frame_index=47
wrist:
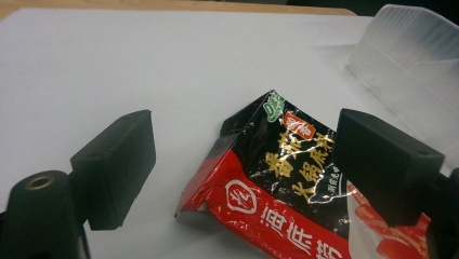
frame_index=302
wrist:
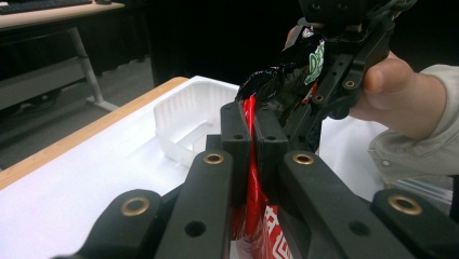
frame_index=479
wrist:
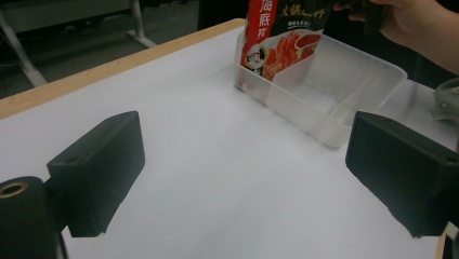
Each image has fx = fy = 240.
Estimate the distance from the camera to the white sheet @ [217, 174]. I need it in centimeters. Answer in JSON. {"estimate_cm": 29.2}
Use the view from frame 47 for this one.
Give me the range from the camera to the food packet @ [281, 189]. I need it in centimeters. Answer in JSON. {"estimate_cm": 17.0}
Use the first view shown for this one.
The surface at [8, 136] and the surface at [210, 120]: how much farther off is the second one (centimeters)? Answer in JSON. {"estimate_cm": 6.3}
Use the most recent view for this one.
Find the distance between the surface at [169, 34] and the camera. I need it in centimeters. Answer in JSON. {"estimate_cm": 196.5}
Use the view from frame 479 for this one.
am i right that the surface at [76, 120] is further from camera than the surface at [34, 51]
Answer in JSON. {"estimate": false}
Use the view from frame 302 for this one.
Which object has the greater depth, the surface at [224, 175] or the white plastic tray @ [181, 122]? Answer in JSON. {"estimate": "white plastic tray @ [181, 122]"}
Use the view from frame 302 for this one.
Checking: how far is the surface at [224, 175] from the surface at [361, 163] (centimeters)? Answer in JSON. {"estimate_cm": 41.2}
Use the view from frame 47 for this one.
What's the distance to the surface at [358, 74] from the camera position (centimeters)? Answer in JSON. {"estimate_cm": 35.3}
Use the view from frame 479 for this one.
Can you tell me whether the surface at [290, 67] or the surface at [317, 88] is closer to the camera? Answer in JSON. {"estimate": "surface at [290, 67]"}
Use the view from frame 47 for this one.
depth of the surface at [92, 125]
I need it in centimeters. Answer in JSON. {"estimate_cm": 18.4}
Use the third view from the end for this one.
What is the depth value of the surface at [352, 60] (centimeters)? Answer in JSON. {"estimate_cm": 35.9}
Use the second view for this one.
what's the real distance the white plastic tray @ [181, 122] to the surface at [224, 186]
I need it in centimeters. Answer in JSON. {"estimate_cm": 40.1}
